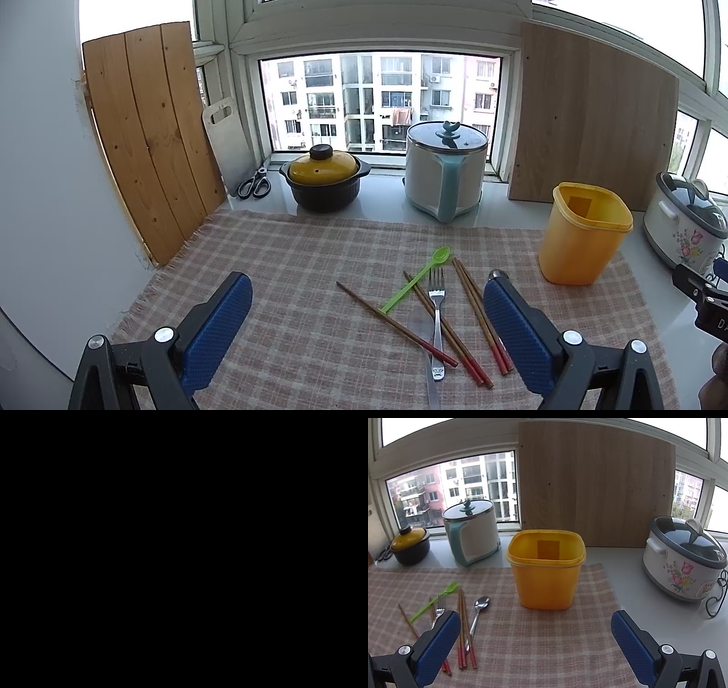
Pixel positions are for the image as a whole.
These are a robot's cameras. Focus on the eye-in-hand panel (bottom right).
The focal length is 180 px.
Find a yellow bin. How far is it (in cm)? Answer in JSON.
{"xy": [546, 575], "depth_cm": 31.0}
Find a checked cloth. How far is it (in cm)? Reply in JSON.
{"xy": [539, 657], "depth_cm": 29.1}
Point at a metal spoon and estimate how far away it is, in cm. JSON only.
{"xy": [478, 613], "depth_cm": 37.4}
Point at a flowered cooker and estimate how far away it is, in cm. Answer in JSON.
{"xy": [685, 558], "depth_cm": 30.1}
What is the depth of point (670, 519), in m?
0.449
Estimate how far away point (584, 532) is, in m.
0.572
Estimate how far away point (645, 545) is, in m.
0.579
